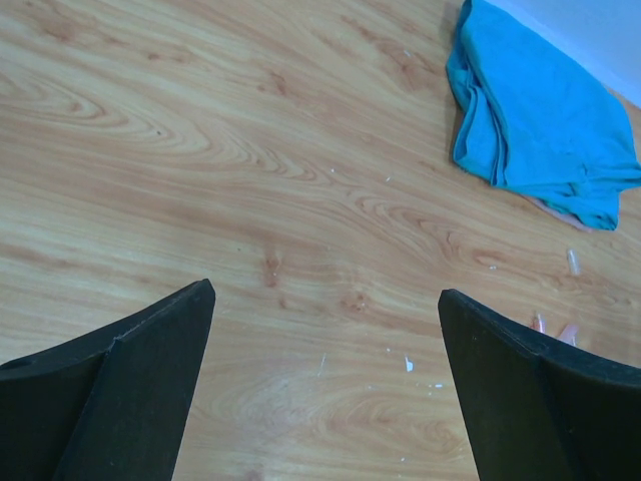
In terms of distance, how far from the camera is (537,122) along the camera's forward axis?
0.476 meters

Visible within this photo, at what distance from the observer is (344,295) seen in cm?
37.2

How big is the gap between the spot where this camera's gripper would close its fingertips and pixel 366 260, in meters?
0.242

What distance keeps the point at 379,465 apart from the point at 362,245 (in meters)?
0.206

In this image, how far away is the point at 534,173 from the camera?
46.3 centimetres

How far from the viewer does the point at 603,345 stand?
512 mm

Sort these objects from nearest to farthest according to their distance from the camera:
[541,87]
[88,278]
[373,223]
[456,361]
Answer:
[456,361], [88,278], [373,223], [541,87]

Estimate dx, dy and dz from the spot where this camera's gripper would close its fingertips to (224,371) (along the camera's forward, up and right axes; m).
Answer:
(0.168, -0.085, -0.082)

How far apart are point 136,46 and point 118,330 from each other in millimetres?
320

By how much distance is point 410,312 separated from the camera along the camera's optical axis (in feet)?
1.307

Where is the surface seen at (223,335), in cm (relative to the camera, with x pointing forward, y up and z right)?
(32.2, -7.5, -8.5)

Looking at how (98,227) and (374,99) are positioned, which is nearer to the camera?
(98,227)

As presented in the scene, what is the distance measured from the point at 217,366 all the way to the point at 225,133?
20.1 centimetres

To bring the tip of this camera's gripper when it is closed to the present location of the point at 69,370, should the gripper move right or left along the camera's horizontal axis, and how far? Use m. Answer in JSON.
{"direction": "left", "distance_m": 0.047}

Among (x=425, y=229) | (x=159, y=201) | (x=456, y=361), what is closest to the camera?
(x=456, y=361)

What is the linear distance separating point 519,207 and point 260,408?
1.264 ft

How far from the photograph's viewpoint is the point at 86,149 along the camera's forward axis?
11.91 inches

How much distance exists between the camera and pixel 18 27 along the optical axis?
0.297m

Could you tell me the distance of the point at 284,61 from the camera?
0.387 meters

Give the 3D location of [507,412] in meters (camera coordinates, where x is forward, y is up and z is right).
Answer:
(0.091, -0.040, 0.043)

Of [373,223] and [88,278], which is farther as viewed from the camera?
[373,223]

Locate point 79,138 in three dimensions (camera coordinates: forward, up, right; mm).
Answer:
(302, 82, -193)

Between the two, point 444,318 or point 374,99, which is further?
point 374,99

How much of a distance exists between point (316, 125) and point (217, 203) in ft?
0.425

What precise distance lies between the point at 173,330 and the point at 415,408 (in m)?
0.328

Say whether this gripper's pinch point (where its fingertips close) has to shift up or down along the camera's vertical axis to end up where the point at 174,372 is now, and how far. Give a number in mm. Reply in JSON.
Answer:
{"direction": "down", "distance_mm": 20}

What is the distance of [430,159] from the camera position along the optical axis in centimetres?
44.2
